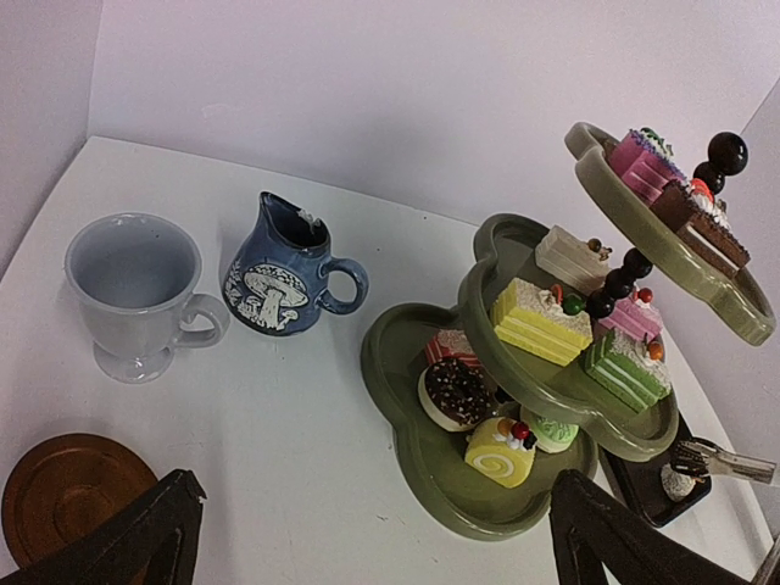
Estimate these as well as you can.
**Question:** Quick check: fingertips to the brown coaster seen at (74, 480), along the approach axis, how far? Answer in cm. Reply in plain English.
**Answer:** About 5.6 cm along the axis.

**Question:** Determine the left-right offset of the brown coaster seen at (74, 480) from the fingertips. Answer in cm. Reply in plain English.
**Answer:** I'd say 18.4 cm left.

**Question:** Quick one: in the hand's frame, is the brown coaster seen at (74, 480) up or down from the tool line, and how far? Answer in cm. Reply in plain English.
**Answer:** 9.9 cm down in the wrist view.

